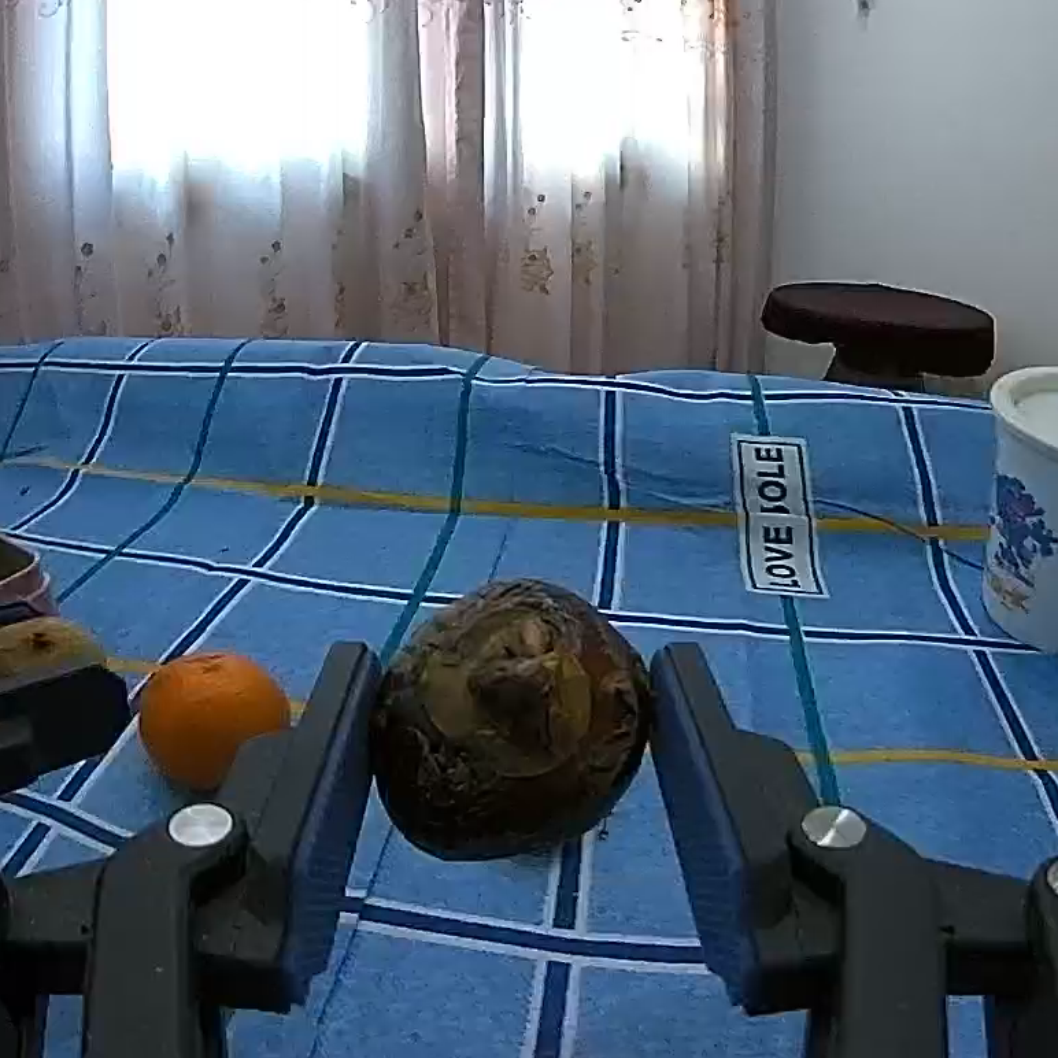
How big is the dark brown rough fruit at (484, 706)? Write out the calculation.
Physical span ~ 3.6 cm
Opposite edges: (413, 635), (598, 820)
Span in pixels = sqrt((598 - 413)**2 + (820 - 635)**2) = 262 px
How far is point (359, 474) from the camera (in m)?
0.430
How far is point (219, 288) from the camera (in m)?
1.316
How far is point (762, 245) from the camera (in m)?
2.387
